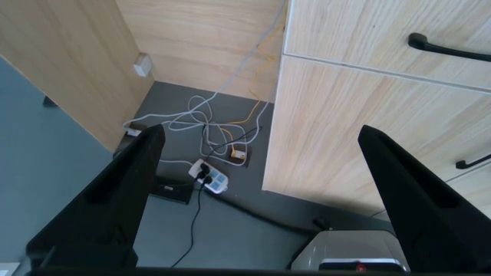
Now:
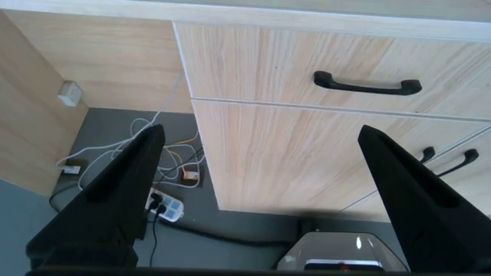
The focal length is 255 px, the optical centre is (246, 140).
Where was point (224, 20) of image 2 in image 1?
out of view
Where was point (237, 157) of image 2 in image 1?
[302, 126]
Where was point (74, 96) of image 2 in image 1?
[146, 67]
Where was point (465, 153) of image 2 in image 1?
out of view
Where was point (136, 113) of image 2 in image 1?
[195, 90]
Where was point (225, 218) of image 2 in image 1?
[266, 198]
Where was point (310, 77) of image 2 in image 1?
[404, 38]
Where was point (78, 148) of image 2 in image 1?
[142, 114]
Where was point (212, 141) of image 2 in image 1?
[285, 105]
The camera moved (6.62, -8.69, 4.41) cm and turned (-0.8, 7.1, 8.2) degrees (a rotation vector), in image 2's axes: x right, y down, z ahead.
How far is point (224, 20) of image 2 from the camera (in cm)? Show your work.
In image 1: out of view, so can't triangulate
Depth ~ 24.7 cm
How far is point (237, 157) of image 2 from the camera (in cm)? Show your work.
In image 1: (302, 126)
Lens distortion: small
Corrected for the turn = (302, 126) rotated by (0.8, -7.1, -8.2) degrees = (267, 117)
Disparity in y = 117 - 157 = -40 px
Pixels from centre = 117 - 140 = -23 px
Depth = (focal length * move down - pixels from centre * move ahead) / disparity = (255 * (-8.69) - (-23) * 4.41) / (-40) = (-2215.95 - (-101.43)) / (-40) = -2114.52 / (-40) = 52.9 cm
